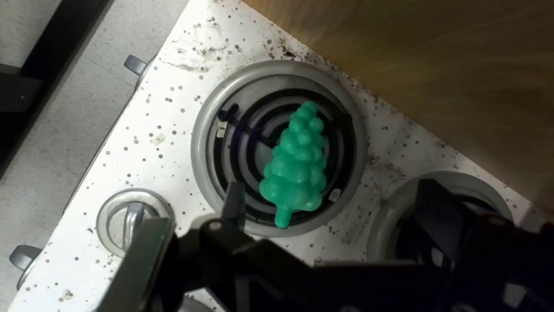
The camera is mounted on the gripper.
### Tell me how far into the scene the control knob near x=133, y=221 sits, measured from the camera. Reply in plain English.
About 22.5 cm.

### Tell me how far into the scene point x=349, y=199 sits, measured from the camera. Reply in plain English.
About 25.8 cm.

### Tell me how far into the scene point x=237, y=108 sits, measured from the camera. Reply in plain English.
About 22.9 cm.

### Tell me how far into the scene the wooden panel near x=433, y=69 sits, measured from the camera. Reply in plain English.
About 16.0 cm.

